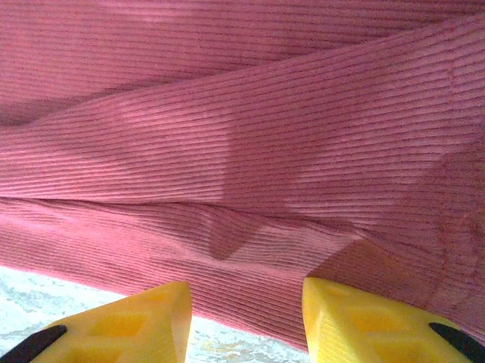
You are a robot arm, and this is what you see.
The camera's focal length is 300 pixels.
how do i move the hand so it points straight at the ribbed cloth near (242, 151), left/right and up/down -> left by 0.001 metres, up by 0.043 metres
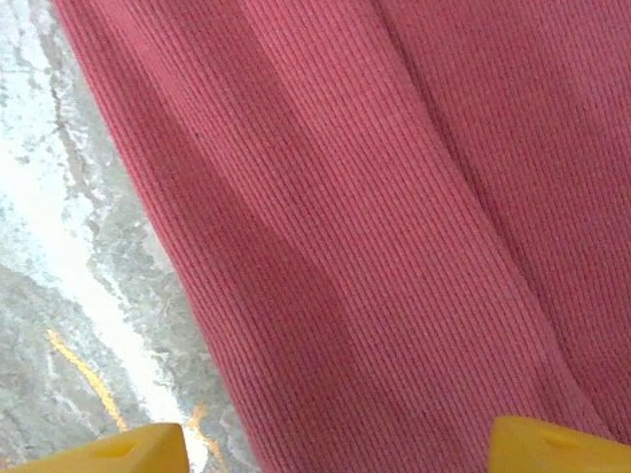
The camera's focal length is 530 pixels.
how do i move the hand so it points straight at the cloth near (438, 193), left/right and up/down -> right by 0.024 metres, up by 0.031 metres
